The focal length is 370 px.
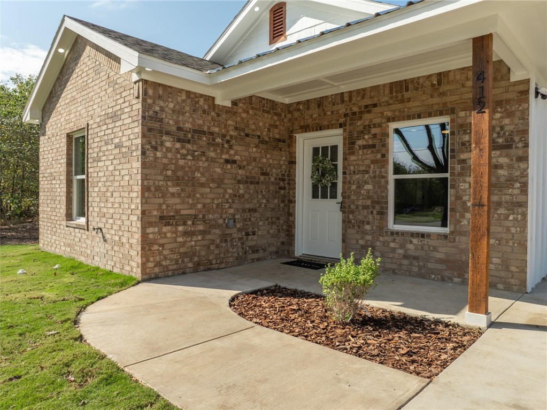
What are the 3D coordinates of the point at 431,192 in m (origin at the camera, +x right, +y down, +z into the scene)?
(2.51, -0.20, 5.94)

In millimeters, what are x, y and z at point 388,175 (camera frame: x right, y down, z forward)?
(1957, -507, 6330)

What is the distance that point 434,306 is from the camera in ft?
14.7

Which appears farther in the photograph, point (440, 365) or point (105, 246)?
point (105, 246)

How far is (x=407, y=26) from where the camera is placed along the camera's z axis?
403 centimetres

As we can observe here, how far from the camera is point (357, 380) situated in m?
2.66

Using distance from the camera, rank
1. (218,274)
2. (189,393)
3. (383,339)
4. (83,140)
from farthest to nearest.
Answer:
(83,140) > (218,274) > (383,339) > (189,393)

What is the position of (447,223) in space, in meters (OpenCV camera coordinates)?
(2.69, 0.28, 5.78)

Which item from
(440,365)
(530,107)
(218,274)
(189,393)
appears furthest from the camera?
(218,274)

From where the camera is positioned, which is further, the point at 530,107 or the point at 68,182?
the point at 68,182

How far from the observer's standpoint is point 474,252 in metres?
3.73

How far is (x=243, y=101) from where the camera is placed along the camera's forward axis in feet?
23.2

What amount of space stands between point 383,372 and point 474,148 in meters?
2.34

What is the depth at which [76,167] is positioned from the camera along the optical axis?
7614 mm

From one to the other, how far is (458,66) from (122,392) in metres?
5.87

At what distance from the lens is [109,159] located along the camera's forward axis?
249 inches

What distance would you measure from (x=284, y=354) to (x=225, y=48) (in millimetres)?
7035

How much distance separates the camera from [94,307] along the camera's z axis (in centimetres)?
439

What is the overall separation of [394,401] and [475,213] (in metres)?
2.16

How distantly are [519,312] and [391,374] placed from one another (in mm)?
2425

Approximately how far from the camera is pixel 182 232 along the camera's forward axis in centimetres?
611

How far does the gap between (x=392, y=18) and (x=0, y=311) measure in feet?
17.7

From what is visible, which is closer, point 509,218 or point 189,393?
point 189,393
